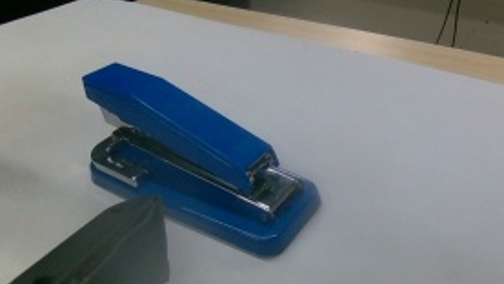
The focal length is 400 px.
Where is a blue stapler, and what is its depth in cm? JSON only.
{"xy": [179, 153], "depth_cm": 19.6}
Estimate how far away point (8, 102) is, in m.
0.307
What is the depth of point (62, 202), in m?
0.218
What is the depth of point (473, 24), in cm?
128.1
